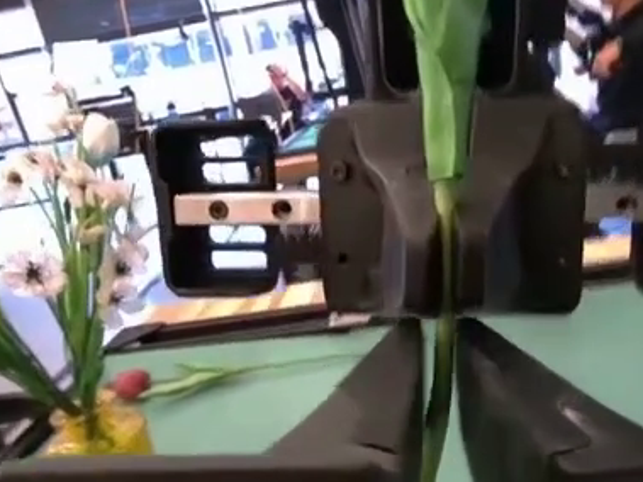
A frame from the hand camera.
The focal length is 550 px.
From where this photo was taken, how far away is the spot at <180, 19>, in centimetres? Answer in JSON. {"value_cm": 395.9}
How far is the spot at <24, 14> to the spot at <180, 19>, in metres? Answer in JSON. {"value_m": 1.106}
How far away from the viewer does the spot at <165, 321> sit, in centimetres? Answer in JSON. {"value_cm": 77.4}
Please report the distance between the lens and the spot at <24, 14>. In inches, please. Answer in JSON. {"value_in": 161.7}
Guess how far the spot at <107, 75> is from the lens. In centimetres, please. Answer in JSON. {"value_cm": 409.4}
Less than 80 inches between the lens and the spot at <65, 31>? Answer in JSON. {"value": false}
